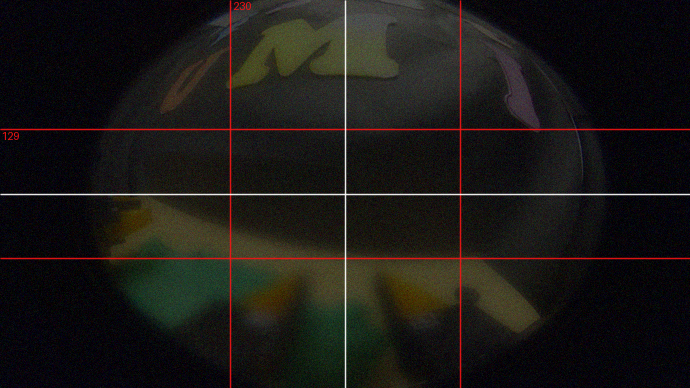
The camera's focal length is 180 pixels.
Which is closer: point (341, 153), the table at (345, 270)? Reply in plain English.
Point (341, 153), it seems.

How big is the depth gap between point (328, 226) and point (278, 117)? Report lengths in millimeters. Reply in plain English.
Point (328, 226) is 64 millimeters farther back.

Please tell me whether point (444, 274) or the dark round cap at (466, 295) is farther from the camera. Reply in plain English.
I think point (444, 274).

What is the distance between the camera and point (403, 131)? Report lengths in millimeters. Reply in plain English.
197 millimeters or so.

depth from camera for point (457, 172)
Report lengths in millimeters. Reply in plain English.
Around 211 millimeters.

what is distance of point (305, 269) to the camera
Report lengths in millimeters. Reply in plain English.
247 millimeters.

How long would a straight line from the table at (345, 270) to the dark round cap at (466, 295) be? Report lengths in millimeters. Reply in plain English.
My estimate is 217 millimeters.

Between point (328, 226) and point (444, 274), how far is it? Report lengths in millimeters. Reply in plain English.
About 239 millimeters, straight-line.

